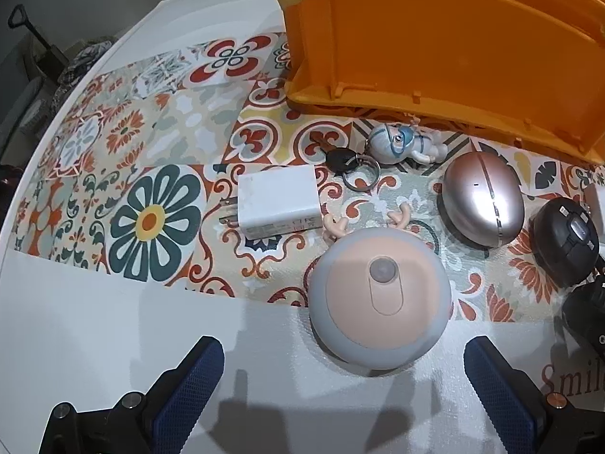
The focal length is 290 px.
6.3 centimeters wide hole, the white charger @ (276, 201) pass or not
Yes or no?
Yes
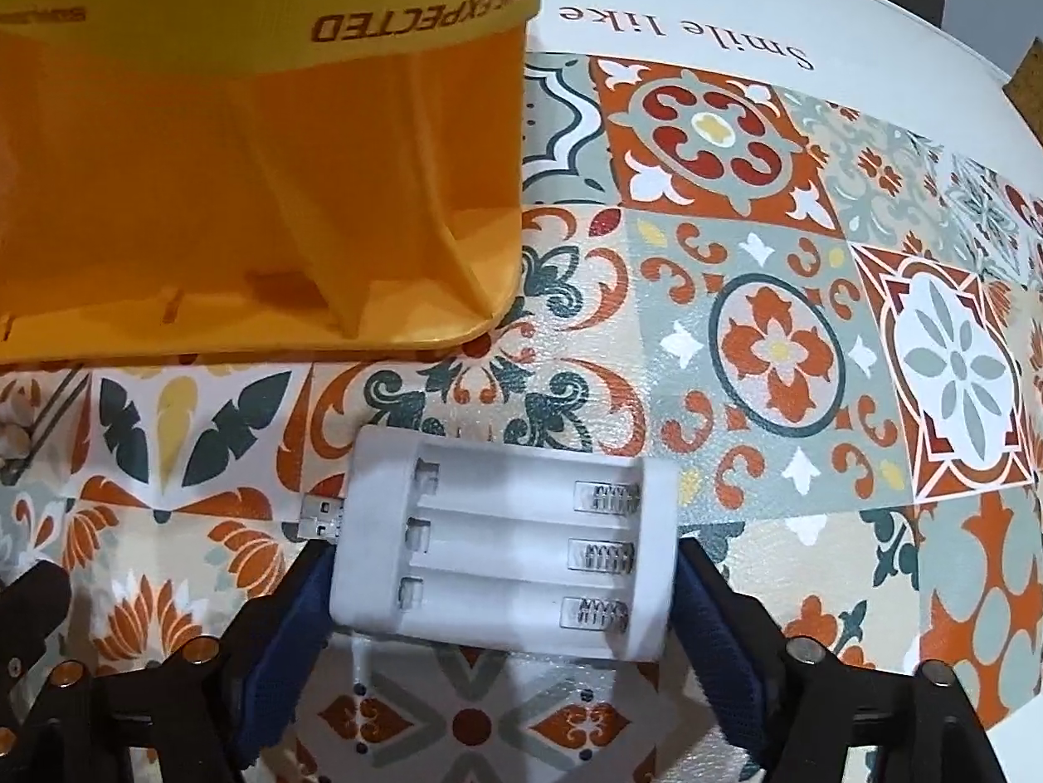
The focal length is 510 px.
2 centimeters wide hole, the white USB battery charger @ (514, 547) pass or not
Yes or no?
No
